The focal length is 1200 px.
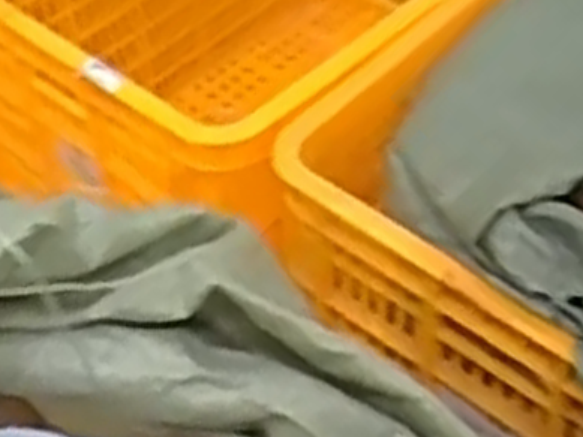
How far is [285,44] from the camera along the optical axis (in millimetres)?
1535

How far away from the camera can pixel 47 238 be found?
57.7 centimetres

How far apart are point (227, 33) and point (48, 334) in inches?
34.99

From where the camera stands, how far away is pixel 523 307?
76.7cm

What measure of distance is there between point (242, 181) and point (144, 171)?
0.409ft

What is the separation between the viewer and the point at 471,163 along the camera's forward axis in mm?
827

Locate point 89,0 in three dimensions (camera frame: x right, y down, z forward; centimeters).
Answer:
(-21.5, -23.1, 125.4)

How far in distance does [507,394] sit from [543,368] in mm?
70

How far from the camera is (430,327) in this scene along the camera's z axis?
0.860 meters

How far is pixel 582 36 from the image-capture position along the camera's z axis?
936 millimetres

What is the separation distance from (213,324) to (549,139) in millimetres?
315

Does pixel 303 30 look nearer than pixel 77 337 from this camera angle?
No

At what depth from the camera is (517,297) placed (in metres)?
0.769

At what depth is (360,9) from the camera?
1.608 meters

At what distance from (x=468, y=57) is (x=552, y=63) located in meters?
0.097

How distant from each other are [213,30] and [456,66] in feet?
2.046

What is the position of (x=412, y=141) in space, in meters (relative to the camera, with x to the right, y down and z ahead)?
(0.085, -0.055, 0.852)

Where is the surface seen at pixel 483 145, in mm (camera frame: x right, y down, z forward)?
(131, -51, 839)

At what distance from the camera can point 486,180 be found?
830 mm
